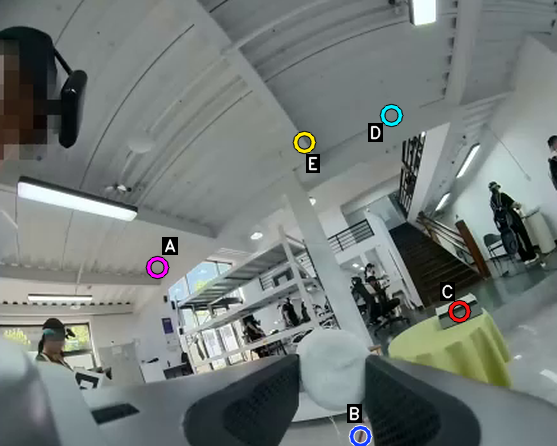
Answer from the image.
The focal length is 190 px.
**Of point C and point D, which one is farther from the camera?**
point D

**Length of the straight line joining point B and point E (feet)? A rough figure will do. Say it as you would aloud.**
nine feet

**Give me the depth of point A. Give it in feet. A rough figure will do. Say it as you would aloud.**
twelve feet

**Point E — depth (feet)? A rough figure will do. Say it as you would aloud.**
seven feet

